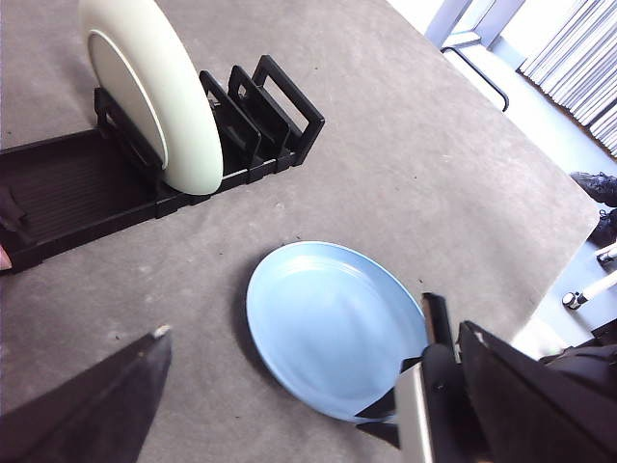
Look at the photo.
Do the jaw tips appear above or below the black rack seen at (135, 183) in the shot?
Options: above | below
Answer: below
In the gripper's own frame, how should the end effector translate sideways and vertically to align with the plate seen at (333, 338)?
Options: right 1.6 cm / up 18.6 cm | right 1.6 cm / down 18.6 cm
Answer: right 1.6 cm / down 18.6 cm
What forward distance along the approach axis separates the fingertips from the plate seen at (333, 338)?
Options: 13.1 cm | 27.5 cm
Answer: 27.5 cm
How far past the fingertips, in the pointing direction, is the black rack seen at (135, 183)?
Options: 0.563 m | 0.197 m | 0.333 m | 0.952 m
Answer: 0.333 m
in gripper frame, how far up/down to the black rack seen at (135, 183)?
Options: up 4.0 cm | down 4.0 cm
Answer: down 4.0 cm
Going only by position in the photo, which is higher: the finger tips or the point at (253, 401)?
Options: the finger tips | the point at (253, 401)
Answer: the finger tips
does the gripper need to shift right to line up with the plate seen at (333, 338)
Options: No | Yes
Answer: Yes
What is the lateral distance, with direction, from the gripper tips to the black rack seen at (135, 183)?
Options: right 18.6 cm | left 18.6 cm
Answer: left 18.6 cm
